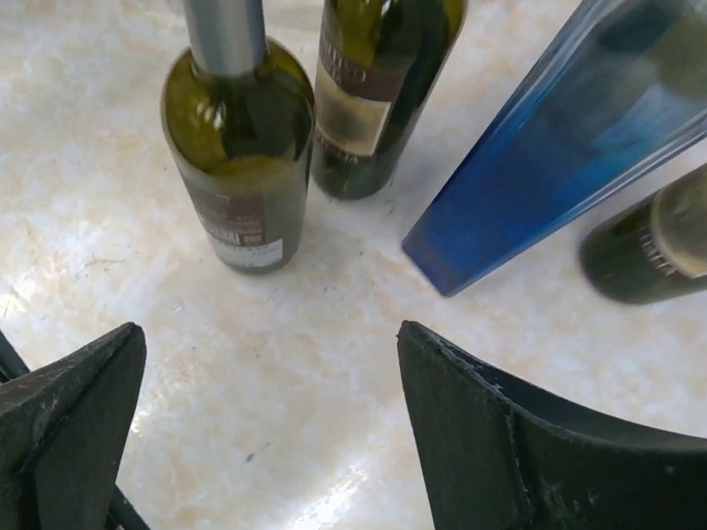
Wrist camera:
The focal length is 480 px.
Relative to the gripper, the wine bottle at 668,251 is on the right.
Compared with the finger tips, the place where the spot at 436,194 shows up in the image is higher.
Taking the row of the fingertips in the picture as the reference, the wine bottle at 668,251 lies above it.
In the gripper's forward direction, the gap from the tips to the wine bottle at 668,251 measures 123 millimetres.
